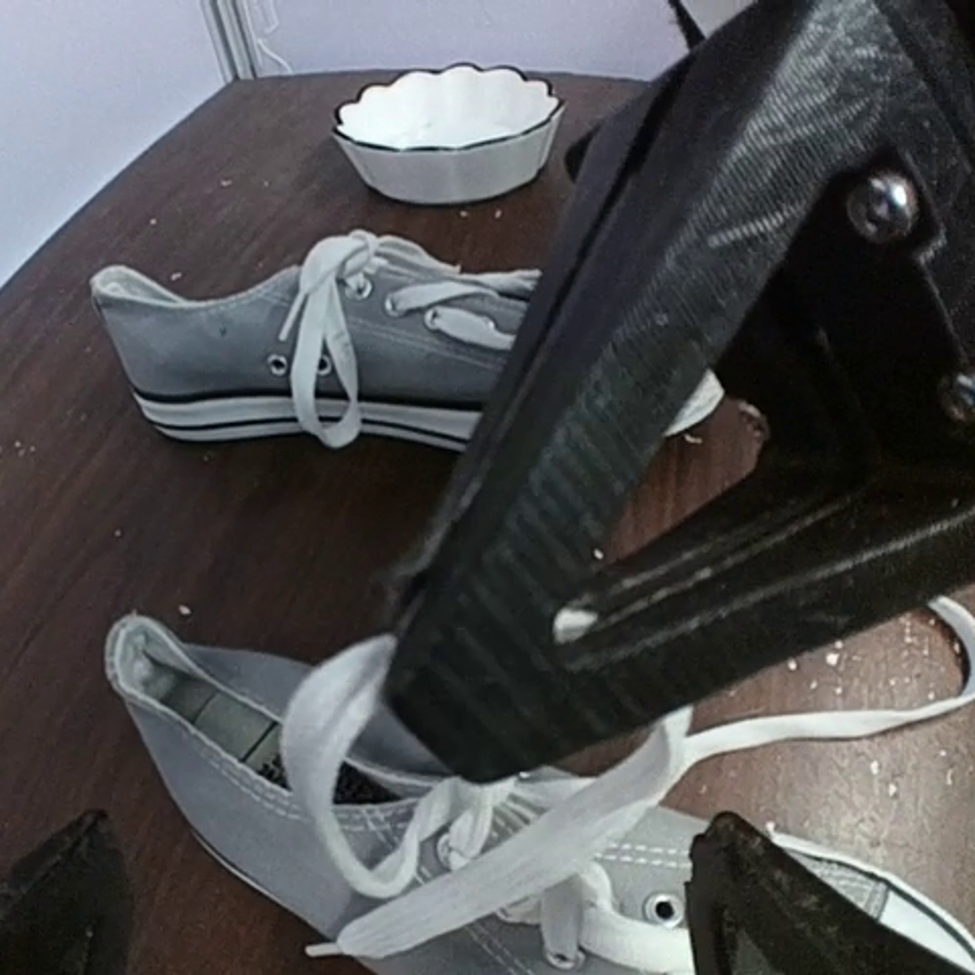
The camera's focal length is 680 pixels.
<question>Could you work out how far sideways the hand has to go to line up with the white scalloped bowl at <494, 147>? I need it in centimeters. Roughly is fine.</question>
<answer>right 5</answer>
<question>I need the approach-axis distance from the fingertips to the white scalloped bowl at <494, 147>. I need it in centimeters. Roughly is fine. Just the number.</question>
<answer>32</answer>
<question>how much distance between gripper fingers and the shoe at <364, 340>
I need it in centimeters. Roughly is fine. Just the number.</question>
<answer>18</answer>
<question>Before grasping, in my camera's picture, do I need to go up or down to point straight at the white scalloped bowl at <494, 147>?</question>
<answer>up</answer>
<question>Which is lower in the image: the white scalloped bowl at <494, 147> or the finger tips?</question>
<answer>the finger tips</answer>
